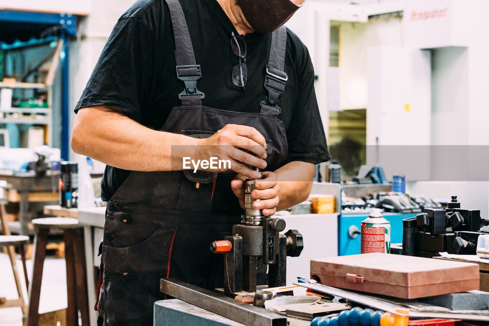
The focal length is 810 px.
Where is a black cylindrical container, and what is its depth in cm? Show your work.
Pixel: (69, 185)
Endpoints: (68, 207), (69, 162)
Apparent size = √((69 − 68)² + (207 − 162)²) = 45 px
Physical size ≈ 19.8 cm
Distance = focal length × physical size ÷ apparent size = 810 × 19.8 ÷ 45 = 356.4 cm
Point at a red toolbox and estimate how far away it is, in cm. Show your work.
Pixel: (395, 275)
Endpoints: (310, 270), (478, 279)
Apparent size = √((478 − 310)² + (279 − 270)²) = 168 px
Physical size ≈ 27.7 cm
Distance = focal length × physical size ÷ apparent size = 810 × 27.7 ÷ 168 = 133.6 cm
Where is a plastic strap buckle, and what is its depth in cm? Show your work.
Pixel: (274, 86)
Endpoints: (272, 106), (276, 69)
Apparent size = √((276 − 272)² + (106 − 69)²) = 37 px
Physical size ≈ 8.3 cm
Distance = focal length × physical size ÷ apparent size = 810 × 8.3 ÷ 37 = 181.7 cm
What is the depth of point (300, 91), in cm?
190.4
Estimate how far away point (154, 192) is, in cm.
167.1
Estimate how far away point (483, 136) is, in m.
4.173
